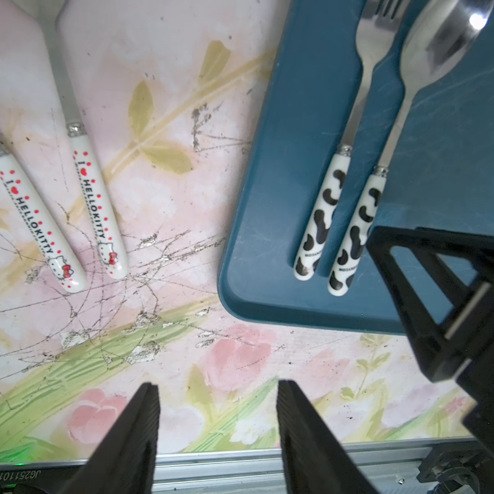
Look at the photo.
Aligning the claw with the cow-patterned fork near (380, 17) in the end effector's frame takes 84mm right and 121mm up.
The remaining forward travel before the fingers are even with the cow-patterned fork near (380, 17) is 115mm.
